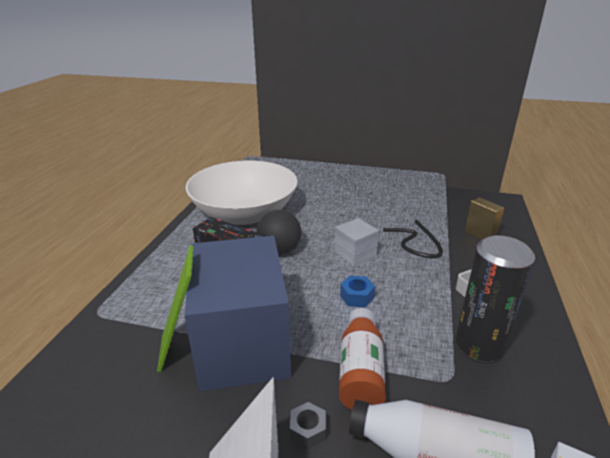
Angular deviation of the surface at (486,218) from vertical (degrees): 0
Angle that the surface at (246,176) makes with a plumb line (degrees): 33
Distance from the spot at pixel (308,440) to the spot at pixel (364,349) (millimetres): 100
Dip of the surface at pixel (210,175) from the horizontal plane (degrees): 65
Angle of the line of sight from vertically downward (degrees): 59
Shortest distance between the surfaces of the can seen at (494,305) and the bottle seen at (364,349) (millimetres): 87
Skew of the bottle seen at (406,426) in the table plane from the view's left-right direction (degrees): 17
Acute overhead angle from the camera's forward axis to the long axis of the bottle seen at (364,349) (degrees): 7
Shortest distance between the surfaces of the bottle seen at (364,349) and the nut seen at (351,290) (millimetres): 43
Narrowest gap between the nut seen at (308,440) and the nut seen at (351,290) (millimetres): 162
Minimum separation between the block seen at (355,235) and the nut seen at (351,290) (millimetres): 49
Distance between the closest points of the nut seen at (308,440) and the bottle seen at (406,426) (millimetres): 21
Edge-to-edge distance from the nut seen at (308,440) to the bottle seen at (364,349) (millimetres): 19
